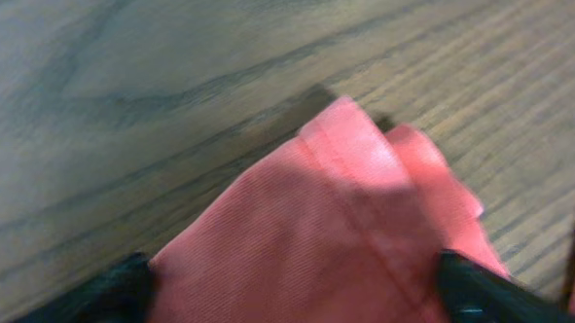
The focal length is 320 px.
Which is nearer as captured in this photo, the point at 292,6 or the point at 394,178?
the point at 394,178

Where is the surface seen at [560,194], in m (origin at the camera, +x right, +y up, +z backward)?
(0.092, -0.011, -0.103)

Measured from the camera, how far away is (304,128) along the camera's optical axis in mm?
102

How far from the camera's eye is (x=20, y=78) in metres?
0.118

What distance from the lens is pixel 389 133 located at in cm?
10.1

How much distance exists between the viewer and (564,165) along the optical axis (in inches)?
4.13

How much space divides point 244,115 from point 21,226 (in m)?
0.083

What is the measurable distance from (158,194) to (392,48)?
0.098 metres

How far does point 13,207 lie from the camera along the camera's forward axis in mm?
109

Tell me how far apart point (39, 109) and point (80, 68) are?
0.067 feet

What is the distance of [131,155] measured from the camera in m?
0.110

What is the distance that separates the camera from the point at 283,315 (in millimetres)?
94

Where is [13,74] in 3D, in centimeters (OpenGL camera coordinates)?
(-10.2, 3.2, -11.8)

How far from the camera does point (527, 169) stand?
0.105m

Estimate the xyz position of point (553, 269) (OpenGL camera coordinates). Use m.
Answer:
(0.085, -0.034, -0.099)

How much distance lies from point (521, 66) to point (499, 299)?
0.089 m

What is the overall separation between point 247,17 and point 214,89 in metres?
0.031

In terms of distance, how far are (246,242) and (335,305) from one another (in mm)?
32

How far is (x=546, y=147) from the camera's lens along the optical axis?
0.349 ft

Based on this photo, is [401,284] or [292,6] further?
[292,6]
